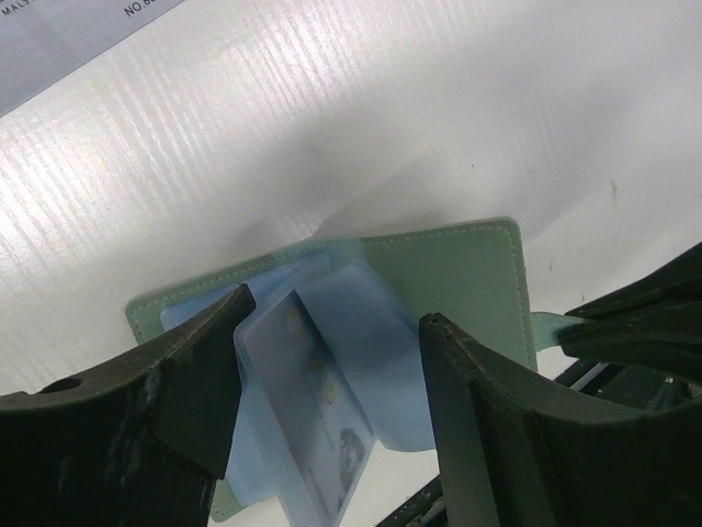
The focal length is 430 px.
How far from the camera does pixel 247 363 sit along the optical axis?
0.128m

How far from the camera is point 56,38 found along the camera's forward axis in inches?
5.41

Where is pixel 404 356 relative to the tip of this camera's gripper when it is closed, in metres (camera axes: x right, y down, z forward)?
(0.024, 0.012, 0.002)

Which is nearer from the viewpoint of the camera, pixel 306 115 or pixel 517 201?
pixel 306 115

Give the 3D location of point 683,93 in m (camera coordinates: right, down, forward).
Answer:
(0.201, -0.106, 0.259)

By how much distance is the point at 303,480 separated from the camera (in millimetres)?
129

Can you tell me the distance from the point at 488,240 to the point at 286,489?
0.102 m

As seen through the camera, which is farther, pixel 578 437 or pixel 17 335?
pixel 17 335

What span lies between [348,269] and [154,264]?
7.3cm

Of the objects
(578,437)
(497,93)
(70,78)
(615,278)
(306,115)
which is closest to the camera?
(578,437)

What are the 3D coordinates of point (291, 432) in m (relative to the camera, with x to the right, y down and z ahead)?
(-0.019, 0.050, 0.132)

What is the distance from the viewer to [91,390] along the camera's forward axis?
76 millimetres

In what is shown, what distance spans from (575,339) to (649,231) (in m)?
0.161

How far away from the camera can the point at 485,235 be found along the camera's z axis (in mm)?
145

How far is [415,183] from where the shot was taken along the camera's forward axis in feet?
0.646

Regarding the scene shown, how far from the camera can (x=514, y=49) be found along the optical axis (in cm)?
20.6

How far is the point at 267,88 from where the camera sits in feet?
0.541

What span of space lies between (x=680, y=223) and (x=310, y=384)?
10.79 inches

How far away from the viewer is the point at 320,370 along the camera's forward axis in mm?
154

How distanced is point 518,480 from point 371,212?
0.460ft

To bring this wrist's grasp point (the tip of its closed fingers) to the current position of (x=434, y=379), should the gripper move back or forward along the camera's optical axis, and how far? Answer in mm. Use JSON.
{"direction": "back", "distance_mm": 21}

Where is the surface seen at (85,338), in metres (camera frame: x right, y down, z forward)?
(-0.098, 0.025, 0.155)

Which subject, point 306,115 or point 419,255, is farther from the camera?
point 306,115

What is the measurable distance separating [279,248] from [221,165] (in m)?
0.040

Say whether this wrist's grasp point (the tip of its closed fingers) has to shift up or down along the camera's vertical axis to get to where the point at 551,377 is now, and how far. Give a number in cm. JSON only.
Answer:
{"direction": "down", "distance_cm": 4.6}

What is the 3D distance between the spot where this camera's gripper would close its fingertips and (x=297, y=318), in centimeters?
1.4

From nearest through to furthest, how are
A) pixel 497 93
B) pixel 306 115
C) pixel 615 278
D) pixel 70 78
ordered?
1. pixel 70 78
2. pixel 306 115
3. pixel 497 93
4. pixel 615 278
